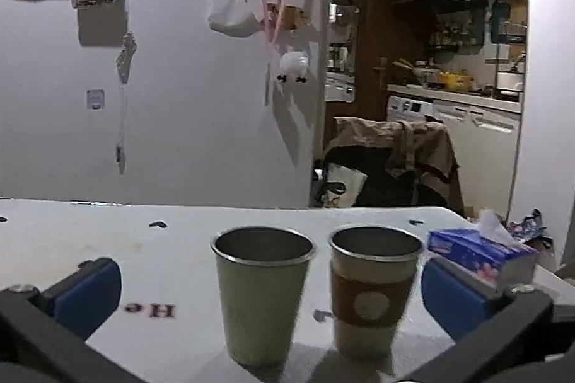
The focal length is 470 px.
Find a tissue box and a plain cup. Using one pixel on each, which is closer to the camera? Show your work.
Tissue box: pixel (497, 264), depth ≈ 44.6 cm
Plain cup: pixel (273, 266), depth ≈ 33.0 cm
Compare the depths: 33.0 < 44.6
Closer to the camera: plain cup
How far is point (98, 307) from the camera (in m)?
0.114
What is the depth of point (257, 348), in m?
0.351
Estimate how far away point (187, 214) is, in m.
0.730
